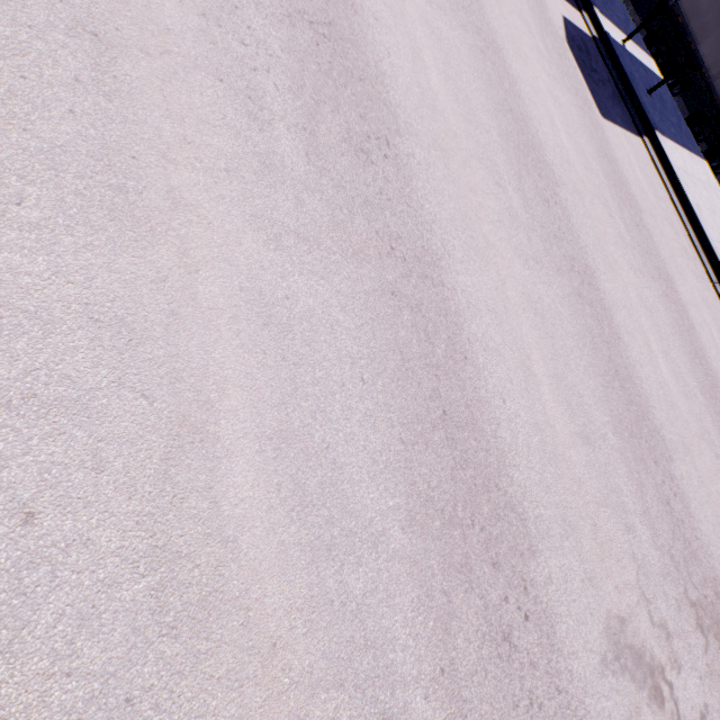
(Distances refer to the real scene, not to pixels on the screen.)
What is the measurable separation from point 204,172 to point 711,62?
54.8 ft

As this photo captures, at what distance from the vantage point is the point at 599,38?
38.7 ft

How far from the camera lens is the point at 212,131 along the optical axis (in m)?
3.15

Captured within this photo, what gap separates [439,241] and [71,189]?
11.4ft

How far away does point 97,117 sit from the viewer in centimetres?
268

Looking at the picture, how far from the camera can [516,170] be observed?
19.5 ft

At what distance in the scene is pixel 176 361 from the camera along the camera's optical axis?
244 cm

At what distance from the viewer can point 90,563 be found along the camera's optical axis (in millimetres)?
1922

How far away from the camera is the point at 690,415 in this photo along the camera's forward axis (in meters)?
6.45

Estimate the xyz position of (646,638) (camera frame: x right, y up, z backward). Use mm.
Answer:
(3184, -3097, -4004)

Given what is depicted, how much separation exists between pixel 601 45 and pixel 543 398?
46.1 feet

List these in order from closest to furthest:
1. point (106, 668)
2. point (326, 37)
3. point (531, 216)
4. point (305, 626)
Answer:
1. point (106, 668)
2. point (305, 626)
3. point (326, 37)
4. point (531, 216)

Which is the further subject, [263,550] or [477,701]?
[477,701]

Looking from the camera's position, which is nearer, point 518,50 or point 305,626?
point 305,626

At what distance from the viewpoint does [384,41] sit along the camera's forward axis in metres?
5.07

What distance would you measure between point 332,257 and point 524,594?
11.9 feet

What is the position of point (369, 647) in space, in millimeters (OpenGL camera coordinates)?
(67, -1999, -2504)

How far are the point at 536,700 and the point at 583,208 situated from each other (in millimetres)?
7468

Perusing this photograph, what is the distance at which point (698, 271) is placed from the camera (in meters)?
9.55

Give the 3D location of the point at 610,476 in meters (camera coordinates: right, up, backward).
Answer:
(3.20, -1.49, -4.61)

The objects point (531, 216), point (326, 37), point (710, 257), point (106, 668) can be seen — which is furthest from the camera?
point (710, 257)

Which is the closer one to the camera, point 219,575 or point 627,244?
point 219,575

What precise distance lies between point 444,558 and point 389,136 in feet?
15.3
